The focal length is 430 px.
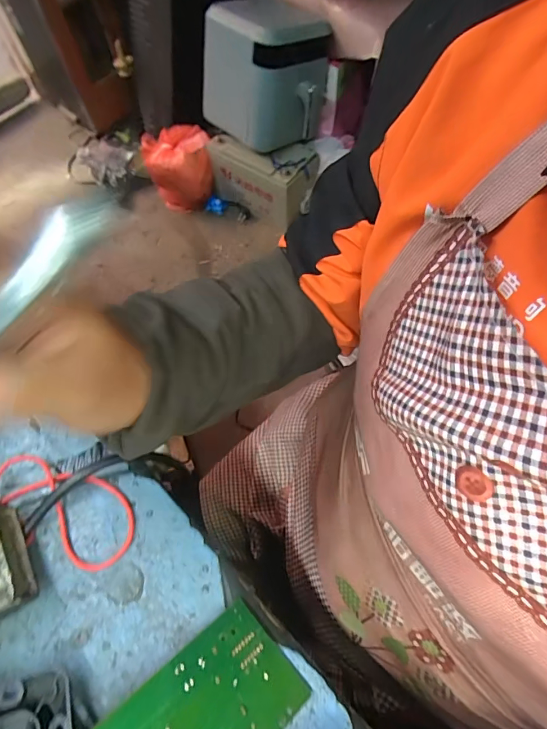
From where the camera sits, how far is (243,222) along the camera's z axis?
62.14 inches

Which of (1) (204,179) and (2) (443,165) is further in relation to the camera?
(1) (204,179)

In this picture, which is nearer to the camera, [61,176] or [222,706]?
[222,706]

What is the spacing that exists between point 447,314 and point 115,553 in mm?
270

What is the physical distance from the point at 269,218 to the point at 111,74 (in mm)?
761

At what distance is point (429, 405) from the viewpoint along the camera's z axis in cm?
20.4

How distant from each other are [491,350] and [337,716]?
239 millimetres

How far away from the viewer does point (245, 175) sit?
145.6 centimetres

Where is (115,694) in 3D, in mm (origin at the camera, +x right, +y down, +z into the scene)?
(-98, 206, 270)

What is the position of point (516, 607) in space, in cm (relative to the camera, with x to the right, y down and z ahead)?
(11.0, 11.0, 19.5)

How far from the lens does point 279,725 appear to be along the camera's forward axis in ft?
0.811

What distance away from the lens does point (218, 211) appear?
63.30 inches

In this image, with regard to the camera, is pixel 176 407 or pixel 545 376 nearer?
pixel 545 376

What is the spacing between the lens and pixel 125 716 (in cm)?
23.8

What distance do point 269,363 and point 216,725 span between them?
223mm

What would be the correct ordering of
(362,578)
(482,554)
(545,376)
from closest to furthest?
(545,376) → (482,554) → (362,578)

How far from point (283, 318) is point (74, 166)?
1.728 m

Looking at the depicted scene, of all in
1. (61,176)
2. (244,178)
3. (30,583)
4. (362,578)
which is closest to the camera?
(30,583)

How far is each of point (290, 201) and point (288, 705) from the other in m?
1.446

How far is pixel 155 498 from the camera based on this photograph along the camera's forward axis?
32.4 cm

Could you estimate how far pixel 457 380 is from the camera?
0.635 feet

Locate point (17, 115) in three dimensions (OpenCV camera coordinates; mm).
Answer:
(-1227, -1192, 2071)

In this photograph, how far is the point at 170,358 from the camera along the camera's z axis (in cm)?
25.1
